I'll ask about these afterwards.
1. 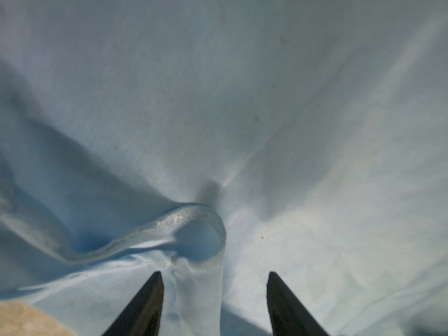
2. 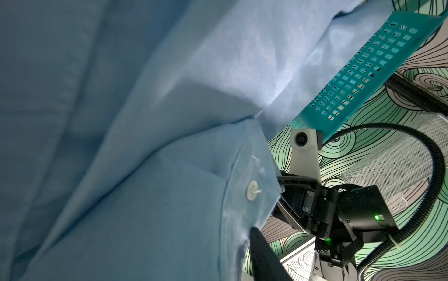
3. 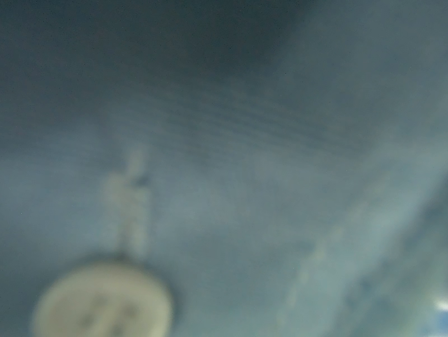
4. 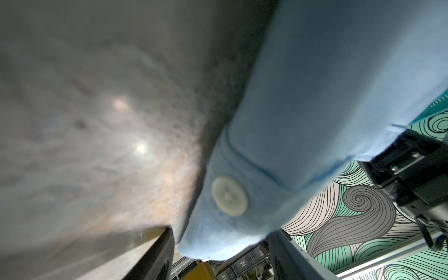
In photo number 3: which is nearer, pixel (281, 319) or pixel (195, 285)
Pretty sure it's pixel (281, 319).
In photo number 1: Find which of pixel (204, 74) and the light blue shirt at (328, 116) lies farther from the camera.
That would be the light blue shirt at (328, 116).
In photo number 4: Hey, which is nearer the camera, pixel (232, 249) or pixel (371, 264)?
That's pixel (232, 249).
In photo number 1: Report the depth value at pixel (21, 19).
5.9 cm, roughly.
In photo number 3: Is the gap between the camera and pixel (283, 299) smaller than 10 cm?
Yes.
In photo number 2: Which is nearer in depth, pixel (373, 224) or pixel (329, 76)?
Pixel (329, 76) sits closer.
